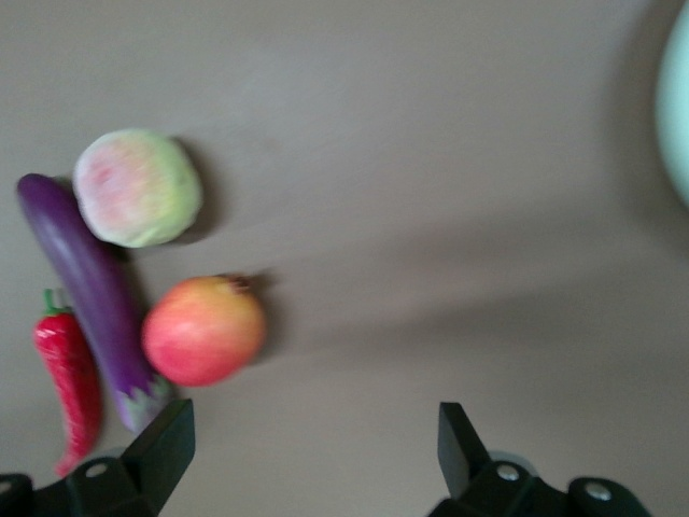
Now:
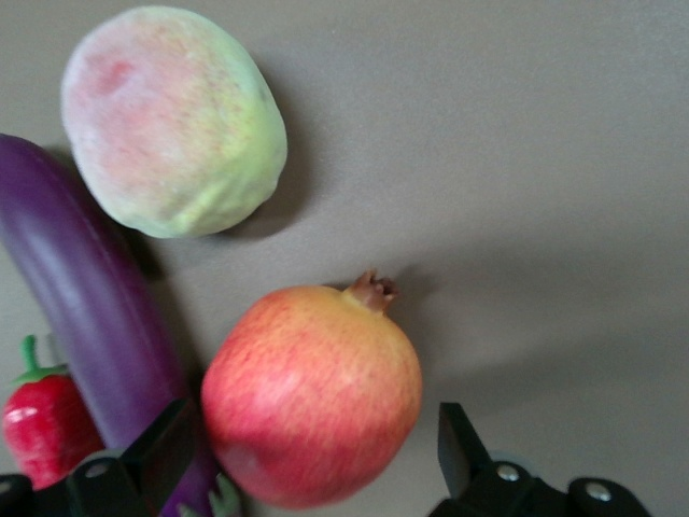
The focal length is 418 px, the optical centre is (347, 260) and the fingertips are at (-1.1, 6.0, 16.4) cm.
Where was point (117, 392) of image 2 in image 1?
[101, 325]
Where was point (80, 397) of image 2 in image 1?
[79, 326]
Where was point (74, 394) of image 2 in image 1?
[76, 324]
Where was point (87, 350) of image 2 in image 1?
[85, 302]
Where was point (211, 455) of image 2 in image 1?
[149, 360]
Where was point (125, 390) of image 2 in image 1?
[106, 324]
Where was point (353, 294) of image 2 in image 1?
[222, 286]
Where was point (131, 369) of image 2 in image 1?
[109, 314]
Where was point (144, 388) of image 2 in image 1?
[116, 324]
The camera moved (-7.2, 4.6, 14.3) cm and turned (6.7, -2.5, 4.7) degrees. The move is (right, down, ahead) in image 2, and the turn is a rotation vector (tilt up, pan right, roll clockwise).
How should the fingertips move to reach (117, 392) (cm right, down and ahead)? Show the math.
In image 1: (101, 325)
Lens distortion: small, but the point shifts too little to triangulate reliably
Depth by eye ≈ 16.7 cm
Right of the camera ≈ -9.3 cm
Down from the camera ≈ 5.4 cm
Offset = (right, down, depth) − fingertips = (-9.3, 5.4, 16.7) − (-1.1, 6.0, 16.4) = (-8.2, -0.6, 0.3) cm
Would the fingertips close on that exact spot? no
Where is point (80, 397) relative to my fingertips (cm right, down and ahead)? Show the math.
In image 1: (79, 326)
Lens distortion: small
Without the rotation = (79, 326) rotated by (-6.7, 2.5, -4.7) degrees = (105, 396)
Parallax in x = 105 − 80 = 25 px
Pixels from centre = 105 − 347 = -242 px
Depth = (focal length × move right − pixels from centre × move ahead) / parallax = (418 × (-7.2) − (-242) × 14.3) / 25 = (-3009.6 − (-3460.6)) / 25 = 451 / 25 = 18.0 cm
Right of the camera ≈ -11.7 cm
Down from the camera ≈ 6.0 cm
Offset = (right, down, depth) − fingertips = (-11.7, 6.0, 18.0) − (-1.1, 6.0, 16.4) = (-10.6, 0.0, 1.6) cm
Would the fingertips close on that exact spot? no
